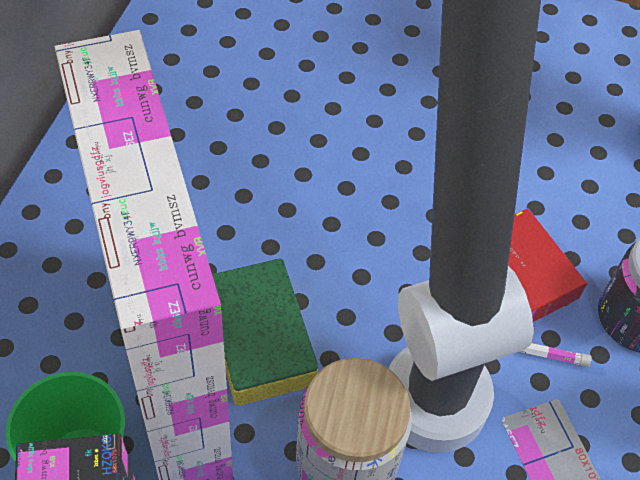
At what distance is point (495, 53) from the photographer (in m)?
0.537

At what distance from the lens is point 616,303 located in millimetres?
854

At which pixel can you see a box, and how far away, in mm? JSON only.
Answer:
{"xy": [151, 255], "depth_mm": 564}

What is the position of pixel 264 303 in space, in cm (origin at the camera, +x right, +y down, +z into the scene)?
(-4.6, 5.3, 85.0)

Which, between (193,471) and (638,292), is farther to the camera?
(638,292)

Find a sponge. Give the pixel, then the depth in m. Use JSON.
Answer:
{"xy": [263, 333], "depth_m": 0.835}

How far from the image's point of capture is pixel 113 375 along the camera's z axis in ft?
2.784

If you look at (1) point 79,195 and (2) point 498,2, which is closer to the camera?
(2) point 498,2

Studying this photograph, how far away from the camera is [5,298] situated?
34.73 inches

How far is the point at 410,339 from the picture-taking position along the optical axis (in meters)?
0.733

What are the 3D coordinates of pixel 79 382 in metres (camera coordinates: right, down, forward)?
(-0.181, 0.107, 0.769)

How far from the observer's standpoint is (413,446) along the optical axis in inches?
32.41

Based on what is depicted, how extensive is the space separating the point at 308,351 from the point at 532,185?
11.56 inches

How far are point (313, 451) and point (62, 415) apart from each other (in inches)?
8.27

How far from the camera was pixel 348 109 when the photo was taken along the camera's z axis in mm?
1013

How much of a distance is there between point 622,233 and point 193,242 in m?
0.517

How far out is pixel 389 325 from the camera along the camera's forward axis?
88.6cm

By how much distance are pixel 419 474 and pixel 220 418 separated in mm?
210

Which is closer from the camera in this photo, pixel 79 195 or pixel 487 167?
pixel 487 167
